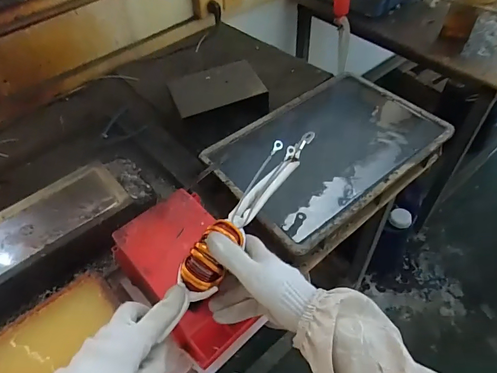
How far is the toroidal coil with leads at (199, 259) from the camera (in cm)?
51.0
